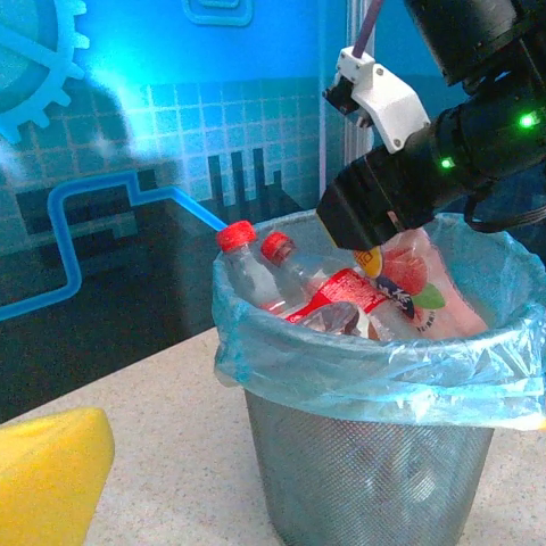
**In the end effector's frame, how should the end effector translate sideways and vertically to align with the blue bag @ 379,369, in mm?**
29 millimeters right; 92 millimeters down

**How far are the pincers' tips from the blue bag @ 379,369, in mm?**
165 millimeters

